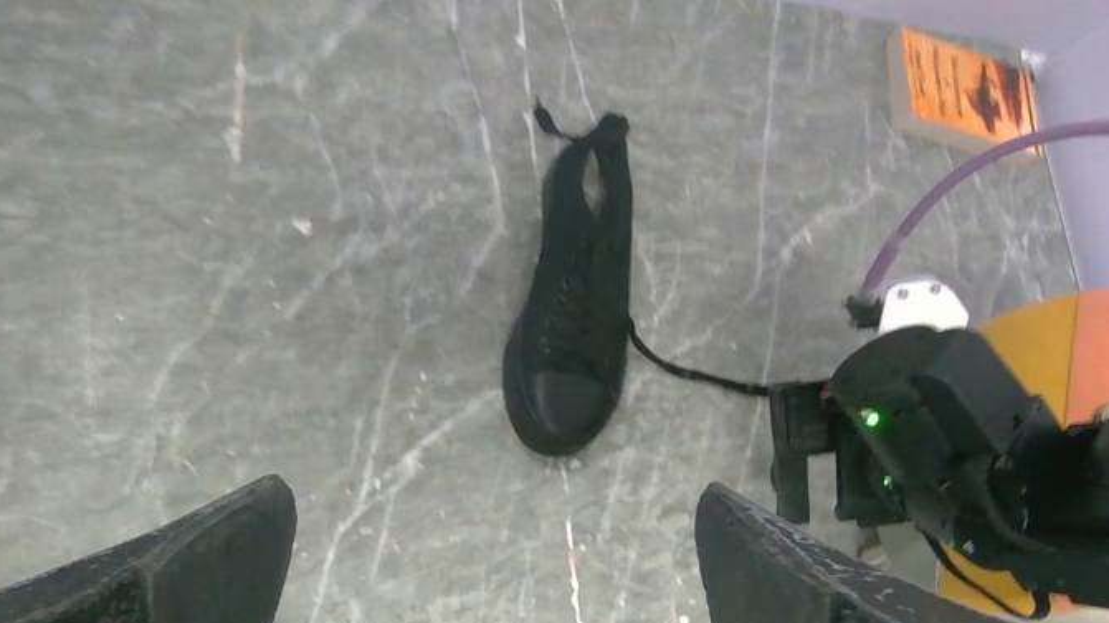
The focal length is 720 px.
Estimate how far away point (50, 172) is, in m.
0.464
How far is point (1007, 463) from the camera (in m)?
0.317
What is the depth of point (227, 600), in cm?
11.3
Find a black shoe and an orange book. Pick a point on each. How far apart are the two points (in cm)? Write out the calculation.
Black shoe: at (566, 351), depth ≈ 49.6 cm
Orange book: at (959, 91), depth ≈ 72.4 cm
Offset in the image plane ≈ 50.5 cm
Depth offset = 72.4 - 49.6 = 22.8 cm
Total distance = √(offset in the image plane² + depth offset²) = √(50.5² + 22.8²) = 55.4 cm
